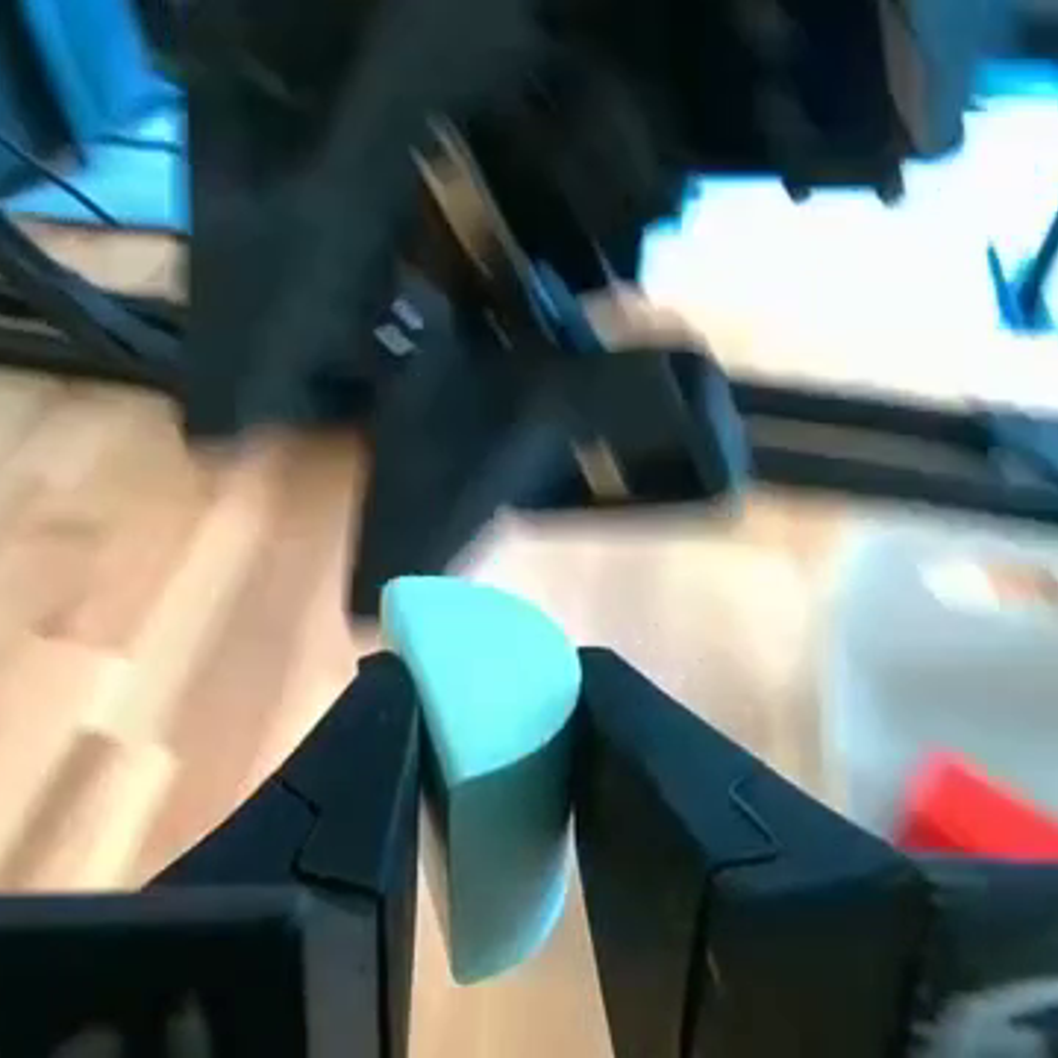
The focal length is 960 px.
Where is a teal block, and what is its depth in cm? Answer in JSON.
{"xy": [483, 733], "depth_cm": 9.0}
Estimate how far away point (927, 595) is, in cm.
36.0
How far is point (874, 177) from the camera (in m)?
0.188
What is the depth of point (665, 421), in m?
0.182
